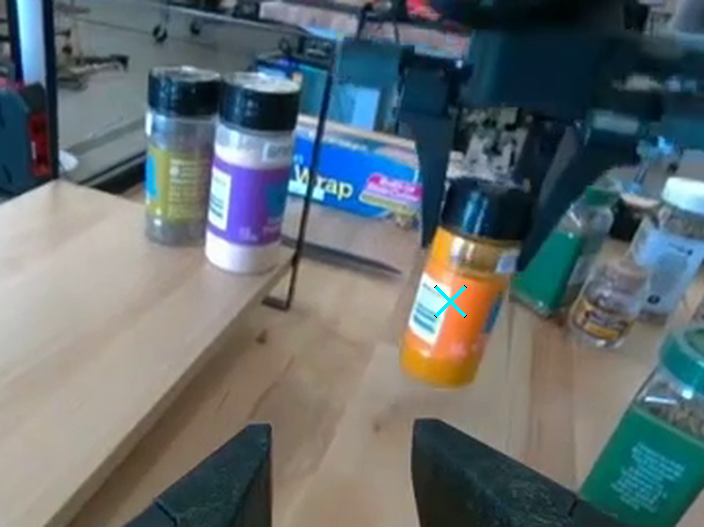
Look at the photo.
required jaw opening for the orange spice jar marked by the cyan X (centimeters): 5
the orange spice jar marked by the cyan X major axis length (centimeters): 11
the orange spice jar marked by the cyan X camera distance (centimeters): 33
